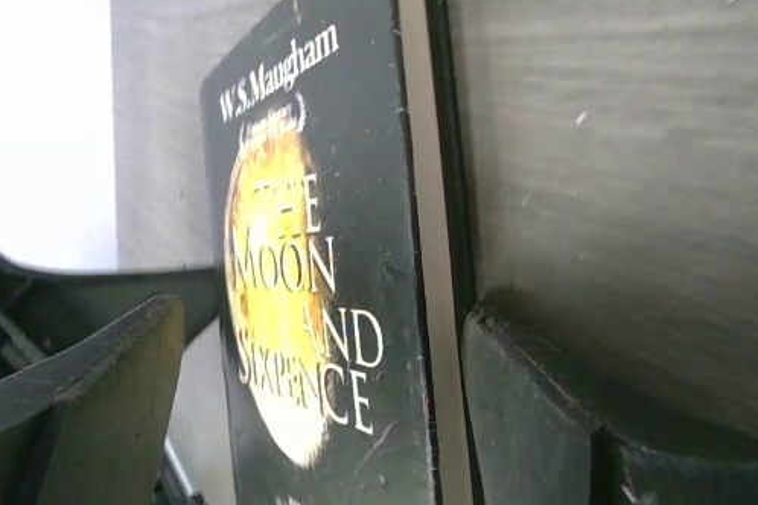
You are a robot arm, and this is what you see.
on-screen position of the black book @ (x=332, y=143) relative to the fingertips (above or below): Above.
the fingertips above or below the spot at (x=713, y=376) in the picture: Above.
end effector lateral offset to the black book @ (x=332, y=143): Right 0.003 metres.
